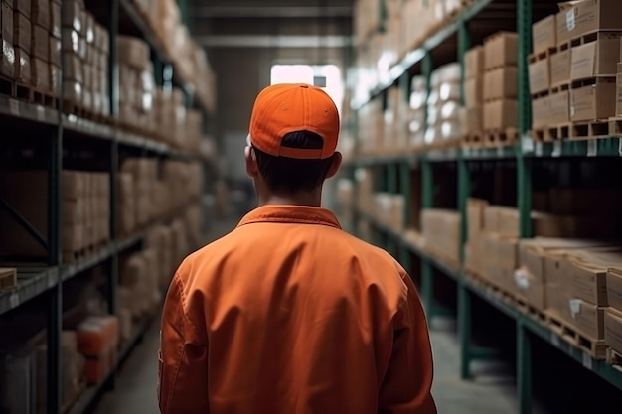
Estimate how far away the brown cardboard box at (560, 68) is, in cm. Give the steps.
Endpoints: (559, 50), (559, 85)
Real size: about 18.7 cm
Size in pixels = 85 - 50 = 35 px
Focal length: about 730 px
Depth = focal length * real size / size in pixels = 730 * 18.7 / 35 = 390.0 cm
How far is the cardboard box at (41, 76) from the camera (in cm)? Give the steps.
Endpoints: (39, 58), (40, 90)
Real size: about 17.3 cm
Size in pixels = sqrt((40 - 39)^2 + (90 - 58)^2) = 32 px
Depth = focal length * real size / size in pixels = 730 * 17.3 / 32 = 394.7 cm
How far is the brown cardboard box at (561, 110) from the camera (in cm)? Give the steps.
Endpoints: (559, 91), (560, 124)
Real size: about 17.5 cm
Size in pixels = sqrt((560 - 559)^2 + (124 - 91)^2) = 33 px
Depth = focal length * real size / size in pixels = 730 * 17.5 / 33 = 387.1 cm
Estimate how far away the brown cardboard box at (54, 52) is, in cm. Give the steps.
Endpoints: (54, 37), (54, 64)
Real size: about 15.3 cm
Size in pixels = 64 - 37 = 27 px
Depth = focal length * real size / size in pixels = 730 * 15.3 / 27 = 413.7 cm
